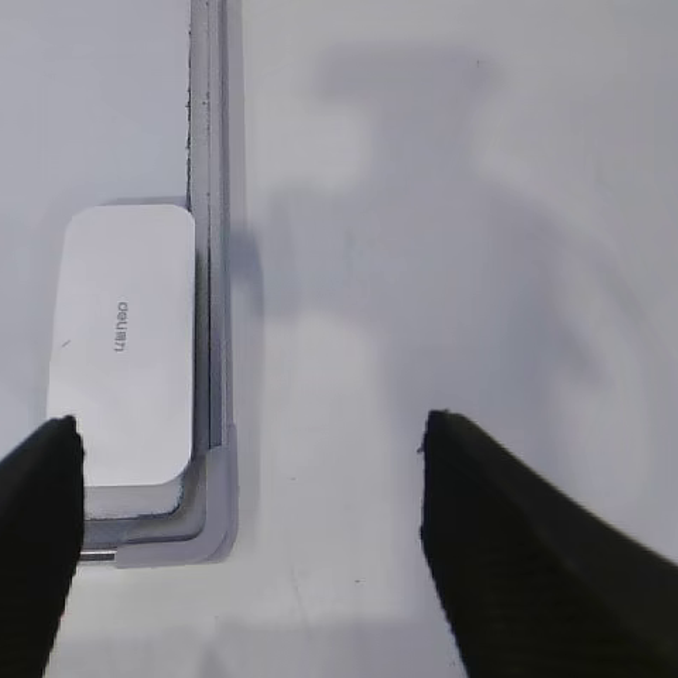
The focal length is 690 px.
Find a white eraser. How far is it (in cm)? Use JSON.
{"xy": [122, 338], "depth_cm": 30.0}
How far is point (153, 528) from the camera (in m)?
0.297
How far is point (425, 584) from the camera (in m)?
0.302
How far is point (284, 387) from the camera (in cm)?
33.5
